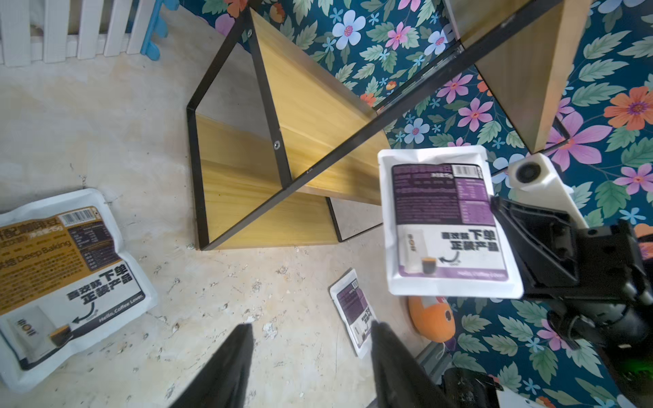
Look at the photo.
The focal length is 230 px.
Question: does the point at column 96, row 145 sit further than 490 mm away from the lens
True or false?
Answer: False

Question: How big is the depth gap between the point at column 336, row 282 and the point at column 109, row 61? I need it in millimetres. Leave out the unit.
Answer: 142

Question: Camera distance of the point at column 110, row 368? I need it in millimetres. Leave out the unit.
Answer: 190

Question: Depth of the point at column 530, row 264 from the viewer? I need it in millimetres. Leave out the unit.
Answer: 183

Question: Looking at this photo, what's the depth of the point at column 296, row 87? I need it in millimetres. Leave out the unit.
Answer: 234

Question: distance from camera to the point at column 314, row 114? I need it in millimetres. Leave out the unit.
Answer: 241

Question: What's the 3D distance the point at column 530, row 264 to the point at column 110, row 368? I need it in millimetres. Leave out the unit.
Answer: 353

